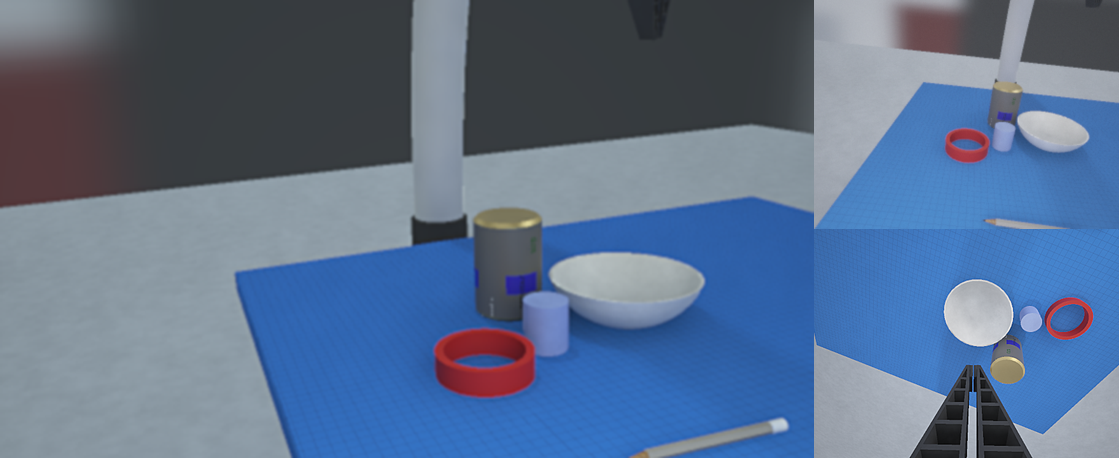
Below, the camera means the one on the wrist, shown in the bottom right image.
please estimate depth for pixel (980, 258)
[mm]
~352 mm
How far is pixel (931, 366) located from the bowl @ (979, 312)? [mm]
~243 mm
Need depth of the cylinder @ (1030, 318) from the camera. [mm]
~343 mm
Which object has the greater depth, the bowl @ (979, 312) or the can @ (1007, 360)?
the bowl
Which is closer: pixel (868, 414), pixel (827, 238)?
pixel (827, 238)
